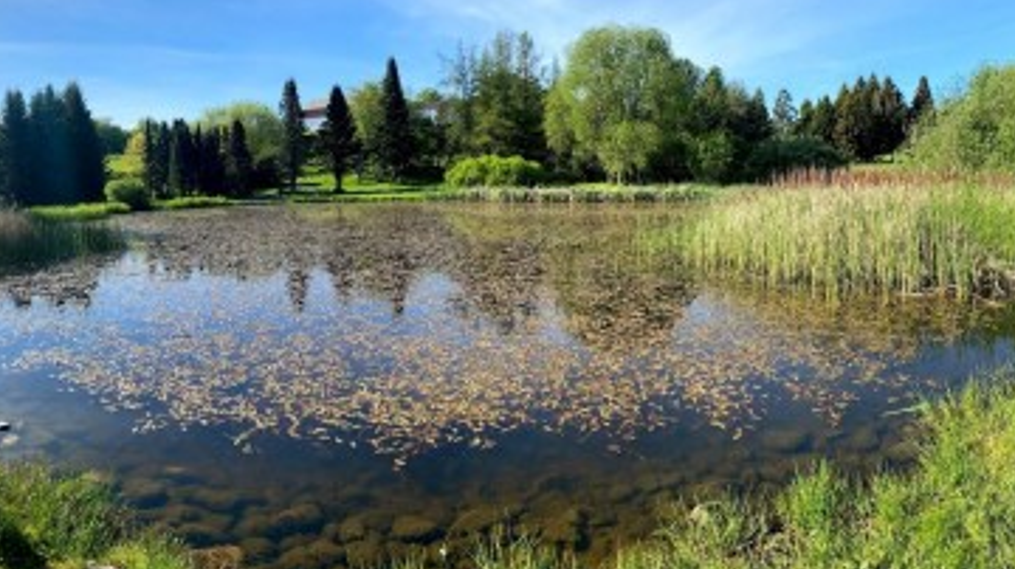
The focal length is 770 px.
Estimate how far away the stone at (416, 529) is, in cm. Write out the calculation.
Edges: (391, 529), (440, 529)
Physical span ~ 34.1 cm
Span in the image = 440 - 391 = 49 px
Distance = focal length * physical span / span in the image = 770 * 34.1 / 49 = 535.9 cm
